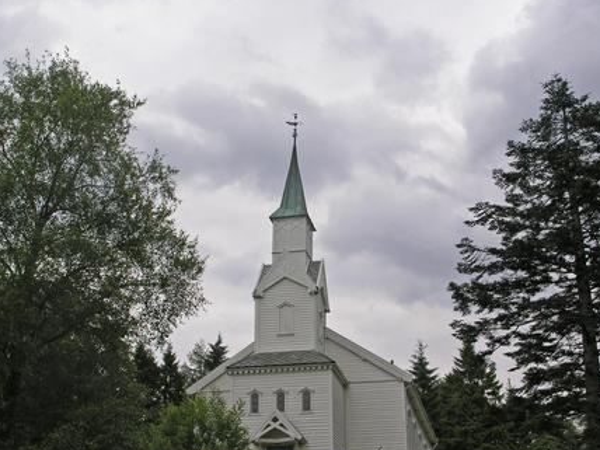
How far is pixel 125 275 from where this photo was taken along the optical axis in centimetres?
1445

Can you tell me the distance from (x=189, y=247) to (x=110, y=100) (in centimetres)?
336

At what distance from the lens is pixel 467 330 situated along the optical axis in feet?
83.6

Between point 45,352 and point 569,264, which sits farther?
point 569,264

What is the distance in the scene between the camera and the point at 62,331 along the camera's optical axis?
528 inches

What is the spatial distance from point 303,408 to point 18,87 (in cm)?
2040

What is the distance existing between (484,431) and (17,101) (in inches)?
1706

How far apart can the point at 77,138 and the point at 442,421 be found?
141 ft

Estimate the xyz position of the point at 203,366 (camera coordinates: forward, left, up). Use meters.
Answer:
(66.06, 8.40, -12.41)

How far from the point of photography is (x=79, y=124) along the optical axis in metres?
14.9

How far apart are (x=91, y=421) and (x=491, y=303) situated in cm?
1615

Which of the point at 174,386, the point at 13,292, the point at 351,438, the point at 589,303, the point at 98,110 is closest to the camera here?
the point at 13,292

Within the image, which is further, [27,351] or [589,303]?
[589,303]

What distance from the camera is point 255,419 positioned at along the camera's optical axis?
31.9 m

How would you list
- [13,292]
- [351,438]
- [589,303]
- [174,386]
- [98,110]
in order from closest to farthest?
[13,292] < [98,110] < [589,303] < [351,438] < [174,386]

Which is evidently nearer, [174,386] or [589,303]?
[589,303]

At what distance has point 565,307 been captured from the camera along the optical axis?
24423 mm

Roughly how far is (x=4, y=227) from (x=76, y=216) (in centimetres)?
129

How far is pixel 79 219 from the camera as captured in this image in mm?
14647

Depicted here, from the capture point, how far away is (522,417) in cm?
2411

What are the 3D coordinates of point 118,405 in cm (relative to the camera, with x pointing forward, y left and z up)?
(1311, 315, -314)

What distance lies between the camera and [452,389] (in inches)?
2176

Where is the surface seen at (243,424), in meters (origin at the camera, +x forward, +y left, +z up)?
(31.68, 2.40, -8.41)
